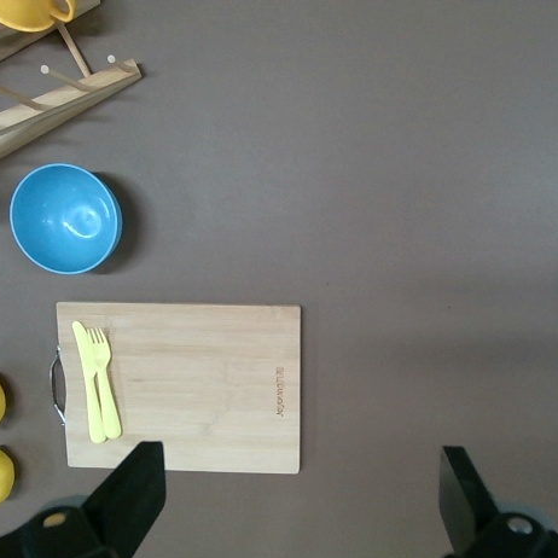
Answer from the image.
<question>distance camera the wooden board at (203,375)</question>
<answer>637 mm, roughly.</answer>
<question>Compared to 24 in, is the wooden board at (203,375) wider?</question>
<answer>No.</answer>
